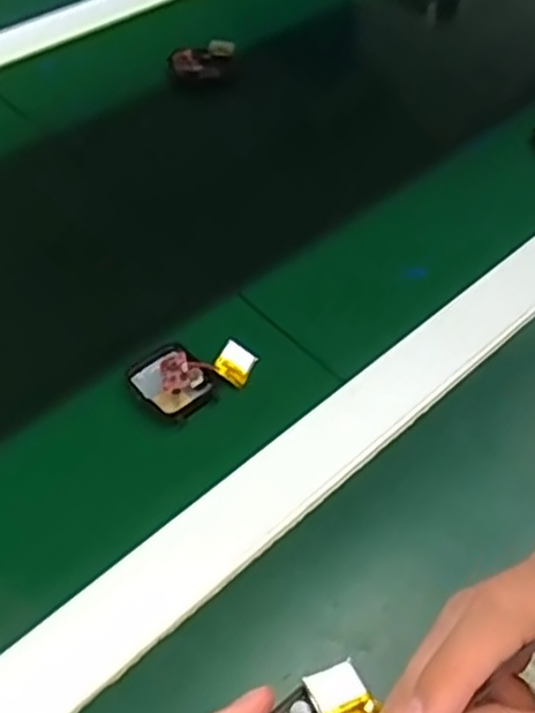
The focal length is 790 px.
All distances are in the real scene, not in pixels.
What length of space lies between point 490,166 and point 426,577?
33.4 centimetres

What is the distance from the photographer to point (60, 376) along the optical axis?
1080 millimetres

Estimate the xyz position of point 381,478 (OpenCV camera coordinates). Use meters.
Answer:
(0.057, 0.061, 0.393)

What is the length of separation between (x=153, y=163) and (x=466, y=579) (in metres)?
0.819

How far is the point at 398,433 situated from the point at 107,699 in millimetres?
182

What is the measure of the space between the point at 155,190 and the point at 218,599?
0.807 metres

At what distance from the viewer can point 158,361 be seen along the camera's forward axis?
0.437 m

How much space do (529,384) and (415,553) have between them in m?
0.122

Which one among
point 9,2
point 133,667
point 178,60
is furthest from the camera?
point 9,2

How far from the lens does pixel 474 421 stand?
15.94 inches

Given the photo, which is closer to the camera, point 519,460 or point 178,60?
point 519,460

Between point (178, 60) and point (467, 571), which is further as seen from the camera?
point (178, 60)

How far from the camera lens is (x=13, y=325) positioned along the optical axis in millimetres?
1047

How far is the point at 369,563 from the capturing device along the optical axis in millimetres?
365

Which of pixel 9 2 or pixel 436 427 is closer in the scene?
pixel 436 427

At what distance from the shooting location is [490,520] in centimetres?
38.0

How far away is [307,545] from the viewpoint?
0.372 m

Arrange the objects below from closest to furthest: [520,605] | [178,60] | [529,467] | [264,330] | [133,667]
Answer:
[520,605] < [133,667] < [529,467] < [264,330] < [178,60]

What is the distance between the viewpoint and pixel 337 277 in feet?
2.184

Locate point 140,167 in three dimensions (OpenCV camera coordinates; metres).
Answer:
(-0.165, -0.248, 1.053)

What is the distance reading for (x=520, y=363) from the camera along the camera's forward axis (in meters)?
0.430

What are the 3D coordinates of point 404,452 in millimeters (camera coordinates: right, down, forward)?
(70, 49, 399)
